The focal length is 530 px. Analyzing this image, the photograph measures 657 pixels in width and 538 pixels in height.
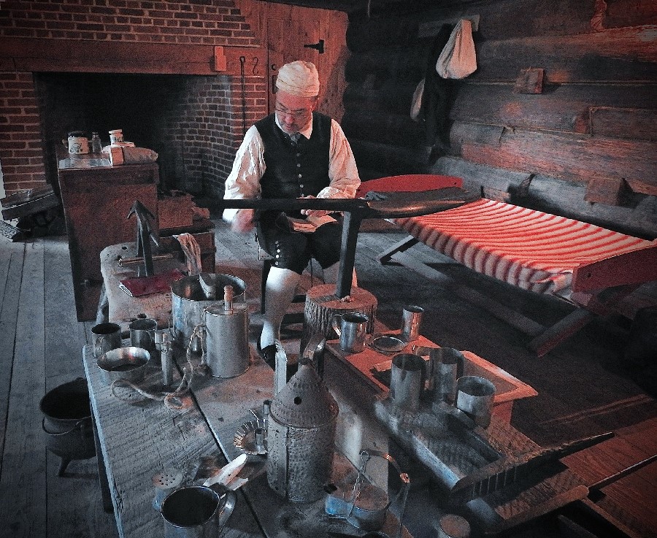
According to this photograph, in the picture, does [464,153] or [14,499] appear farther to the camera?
[464,153]

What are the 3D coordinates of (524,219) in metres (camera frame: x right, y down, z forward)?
(1.52, -0.39, 4.14)

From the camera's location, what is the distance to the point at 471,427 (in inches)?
52.6

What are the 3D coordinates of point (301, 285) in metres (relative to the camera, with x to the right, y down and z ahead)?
(-0.22, 0.14, 4.34)

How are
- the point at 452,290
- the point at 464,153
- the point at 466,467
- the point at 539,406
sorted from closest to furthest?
the point at 466,467
the point at 539,406
the point at 452,290
the point at 464,153

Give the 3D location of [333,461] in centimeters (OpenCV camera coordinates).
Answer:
(1, 50, 138)

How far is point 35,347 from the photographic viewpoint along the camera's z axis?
326 cm

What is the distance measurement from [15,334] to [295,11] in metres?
5.05

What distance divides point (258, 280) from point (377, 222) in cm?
203

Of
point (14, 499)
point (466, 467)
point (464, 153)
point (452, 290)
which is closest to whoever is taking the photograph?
point (466, 467)

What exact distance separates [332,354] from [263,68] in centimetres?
532

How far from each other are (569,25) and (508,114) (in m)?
0.84

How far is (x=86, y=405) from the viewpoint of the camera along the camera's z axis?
93.2 inches

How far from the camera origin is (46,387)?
2830 mm

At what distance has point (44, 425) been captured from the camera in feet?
7.09

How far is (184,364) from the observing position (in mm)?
1831

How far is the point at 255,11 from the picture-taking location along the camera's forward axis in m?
6.20

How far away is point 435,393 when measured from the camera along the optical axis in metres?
1.49

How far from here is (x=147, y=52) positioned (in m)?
5.70

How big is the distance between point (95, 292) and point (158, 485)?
8.67 feet

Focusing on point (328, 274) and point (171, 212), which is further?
point (171, 212)

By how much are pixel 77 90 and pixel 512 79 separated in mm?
4991
